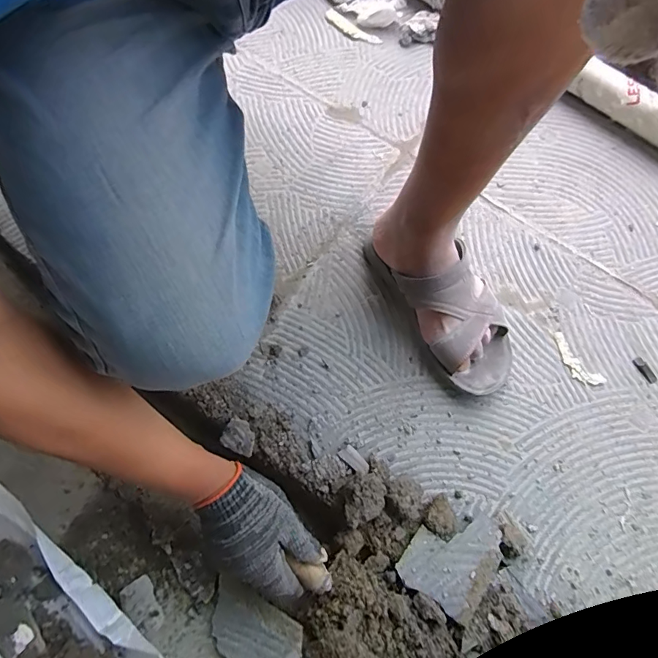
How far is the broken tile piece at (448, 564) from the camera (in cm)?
49.0
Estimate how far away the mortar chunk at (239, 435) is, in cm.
54.1
